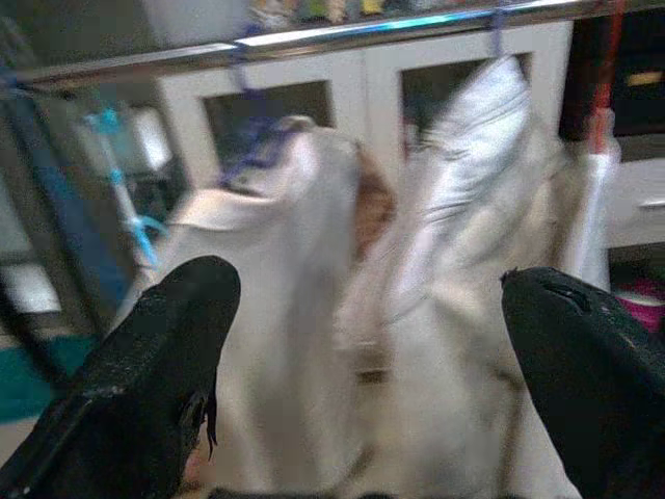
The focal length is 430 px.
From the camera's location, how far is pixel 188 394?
7.0 centimetres

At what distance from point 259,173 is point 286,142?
0.03m

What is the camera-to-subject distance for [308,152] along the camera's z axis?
0.36m

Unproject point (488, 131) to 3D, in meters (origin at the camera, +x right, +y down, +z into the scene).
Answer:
(0.108, -0.084, 0.299)

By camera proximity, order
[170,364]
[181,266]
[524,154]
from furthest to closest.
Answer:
[524,154], [181,266], [170,364]

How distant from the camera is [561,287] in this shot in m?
0.08

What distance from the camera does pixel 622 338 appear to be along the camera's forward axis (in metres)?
0.07

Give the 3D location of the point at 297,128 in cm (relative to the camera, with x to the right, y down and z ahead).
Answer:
(-3.2, -10.2, 35.8)

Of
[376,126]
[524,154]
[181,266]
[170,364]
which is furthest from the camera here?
[376,126]

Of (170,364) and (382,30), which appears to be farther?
(382,30)

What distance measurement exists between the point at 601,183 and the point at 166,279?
0.980 feet

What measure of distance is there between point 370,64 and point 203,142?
338mm

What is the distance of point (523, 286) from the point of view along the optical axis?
0.09m

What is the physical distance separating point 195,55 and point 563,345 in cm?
32.3

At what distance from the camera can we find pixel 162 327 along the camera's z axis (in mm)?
68

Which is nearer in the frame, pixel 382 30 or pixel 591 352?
pixel 591 352

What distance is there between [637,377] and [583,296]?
0.062 feet

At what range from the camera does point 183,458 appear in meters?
0.07

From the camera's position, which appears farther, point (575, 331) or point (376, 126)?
point (376, 126)

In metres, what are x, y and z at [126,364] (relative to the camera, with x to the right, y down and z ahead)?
(-0.031, 0.017, 0.062)

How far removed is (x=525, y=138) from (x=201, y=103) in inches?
24.48

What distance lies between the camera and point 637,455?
0.06m

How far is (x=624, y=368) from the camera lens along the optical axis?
63mm
